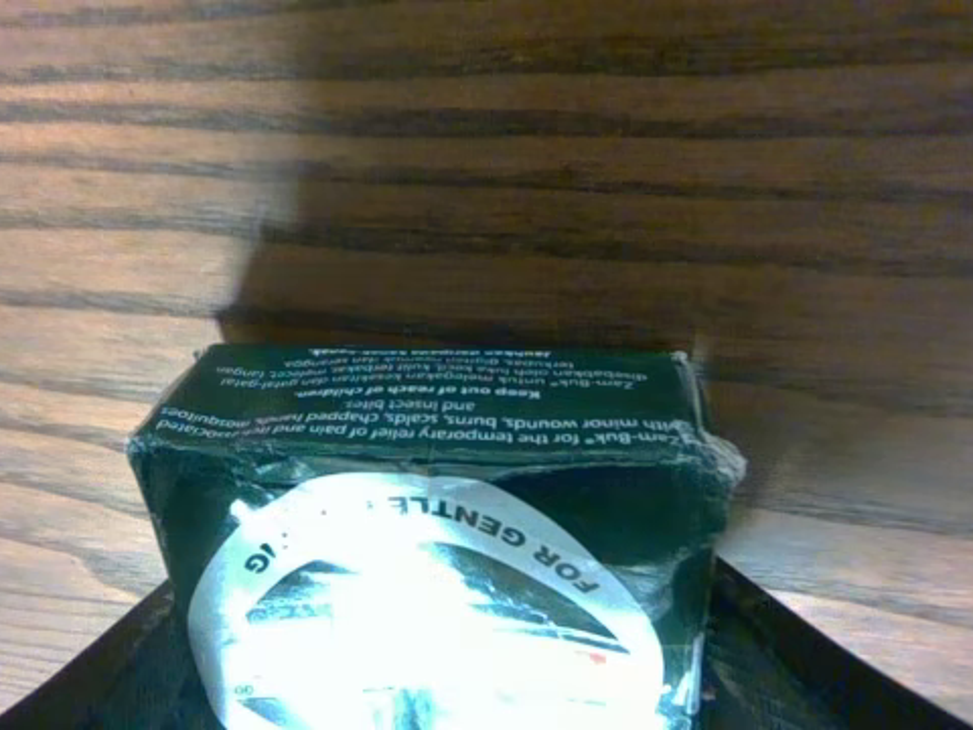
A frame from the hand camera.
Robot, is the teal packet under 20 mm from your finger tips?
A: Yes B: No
B
